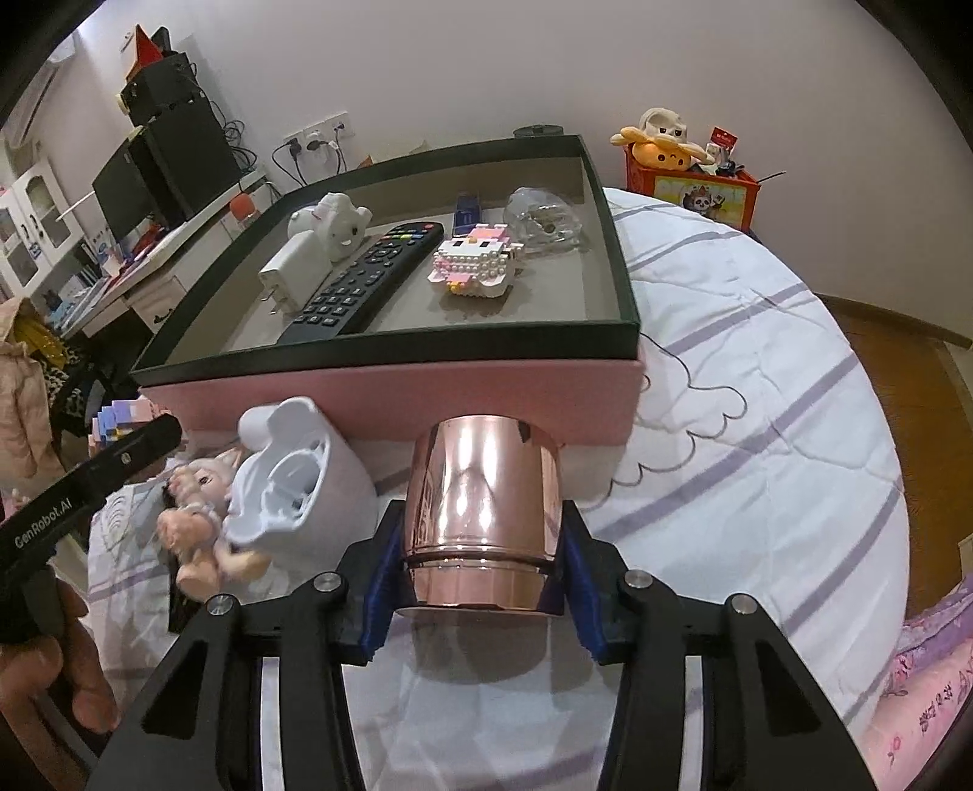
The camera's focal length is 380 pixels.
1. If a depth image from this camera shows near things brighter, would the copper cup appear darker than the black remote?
No.
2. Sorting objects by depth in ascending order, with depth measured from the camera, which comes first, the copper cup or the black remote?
The copper cup.
